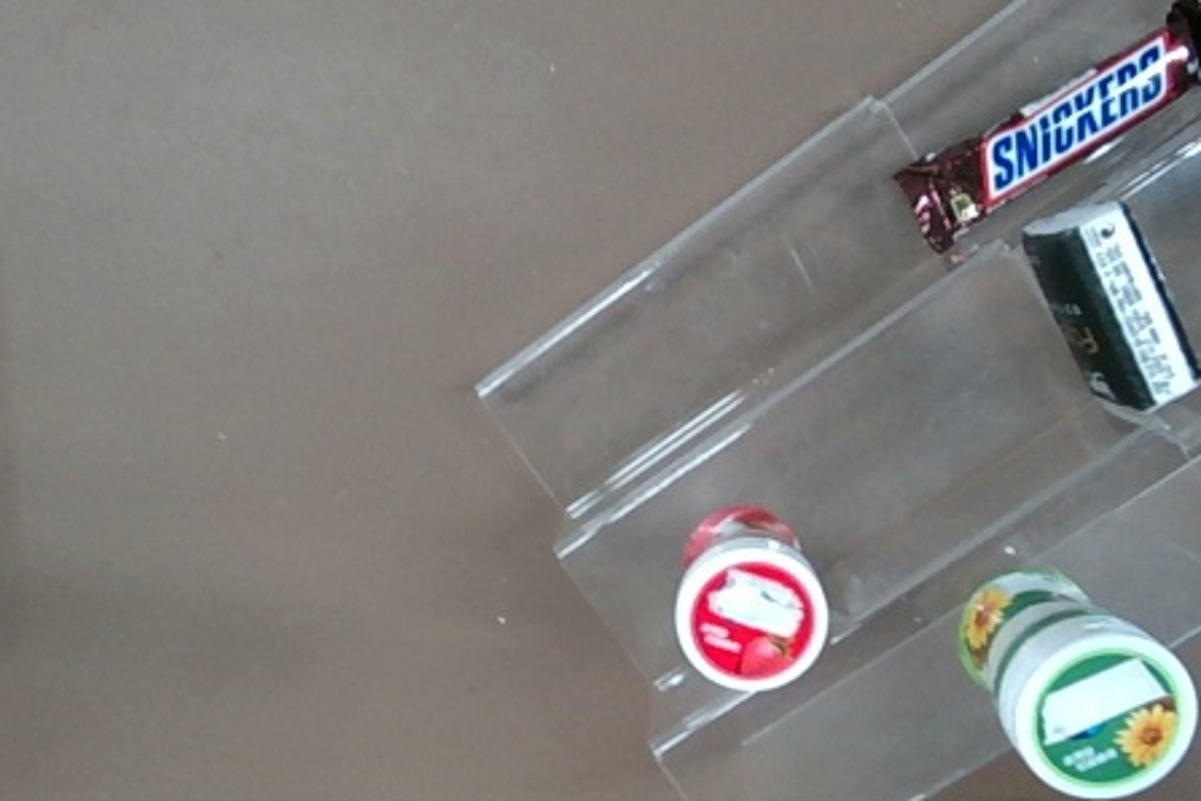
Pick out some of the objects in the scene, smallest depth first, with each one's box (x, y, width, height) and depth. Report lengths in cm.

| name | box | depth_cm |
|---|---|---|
| white jar with green lid | [959, 573, 239, 225] | 30.9 |
| chocolate candy bar | [1024, 204, 177, 207] | 36.8 |
| white jar with red lid | [674, 505, 154, 186] | 37.2 |
| clear plastic container | [478, 99, 465, 420] | 52.4 |

